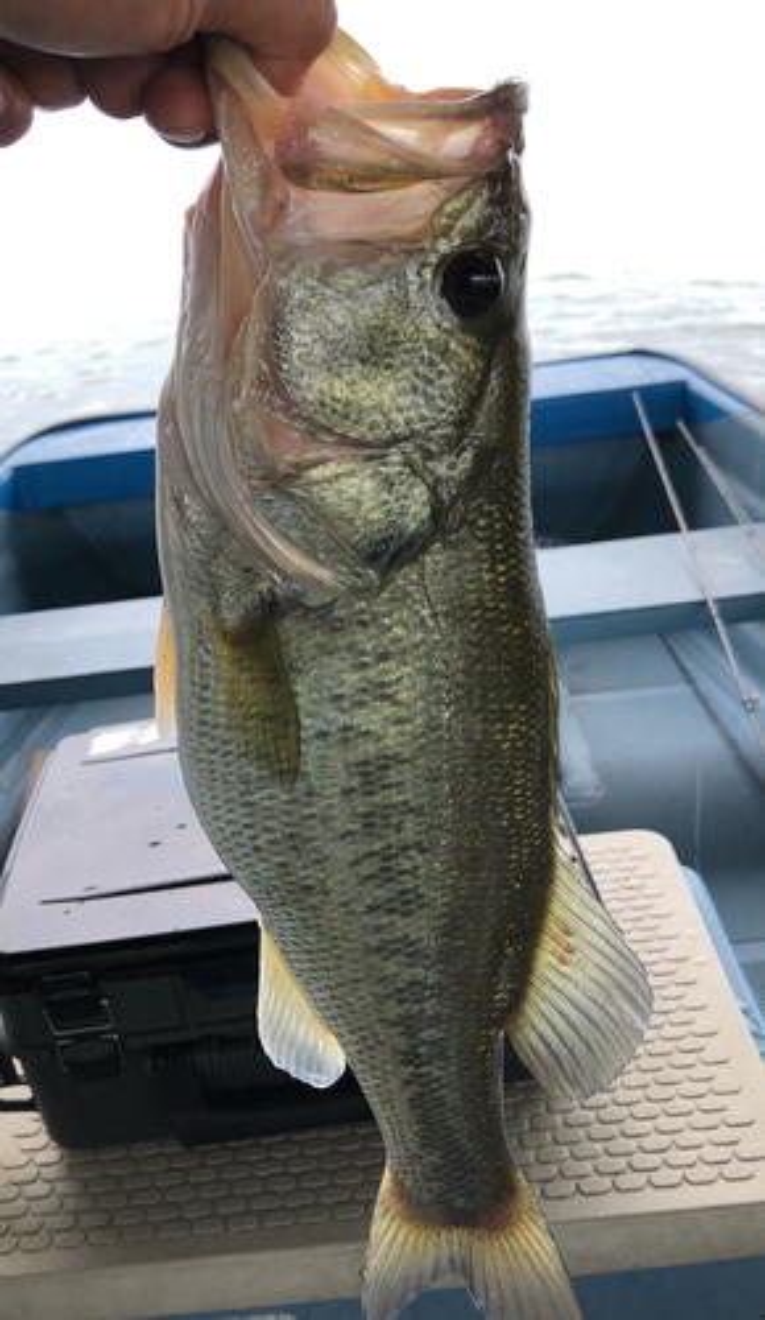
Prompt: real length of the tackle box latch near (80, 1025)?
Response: 5.5 cm

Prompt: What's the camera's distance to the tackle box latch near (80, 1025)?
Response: 80.0 cm

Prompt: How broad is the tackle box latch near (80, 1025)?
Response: 3.2 cm

